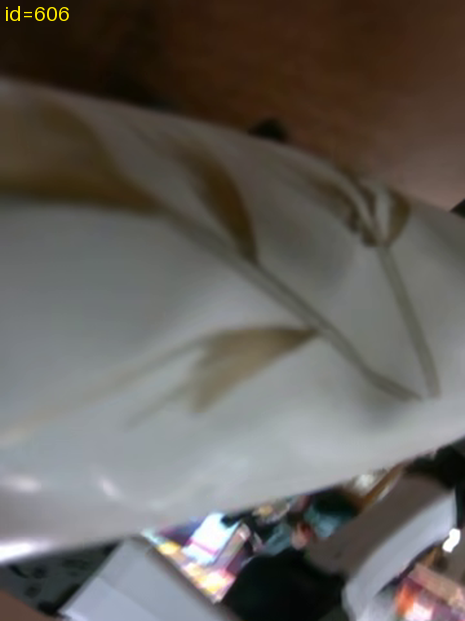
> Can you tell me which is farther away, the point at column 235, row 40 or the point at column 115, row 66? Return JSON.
{"value": "point at column 115, row 66"}
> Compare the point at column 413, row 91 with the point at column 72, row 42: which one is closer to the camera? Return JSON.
{"value": "point at column 413, row 91"}
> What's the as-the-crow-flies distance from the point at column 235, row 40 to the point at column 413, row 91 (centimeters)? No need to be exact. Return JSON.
{"value_cm": 16}
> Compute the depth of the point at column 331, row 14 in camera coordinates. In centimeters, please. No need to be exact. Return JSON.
{"value_cm": 32}
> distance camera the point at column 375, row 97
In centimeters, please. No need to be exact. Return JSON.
{"value_cm": 35}
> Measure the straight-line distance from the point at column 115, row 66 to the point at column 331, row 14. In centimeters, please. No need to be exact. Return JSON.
{"value_cm": 28}
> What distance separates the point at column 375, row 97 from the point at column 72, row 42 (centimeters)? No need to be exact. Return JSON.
{"value_cm": 38}
